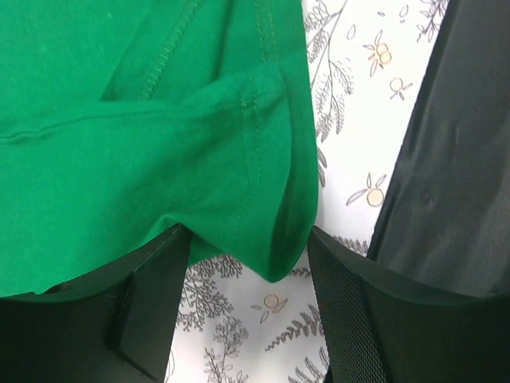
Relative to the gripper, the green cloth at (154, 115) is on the left.
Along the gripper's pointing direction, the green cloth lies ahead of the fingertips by 3 cm.
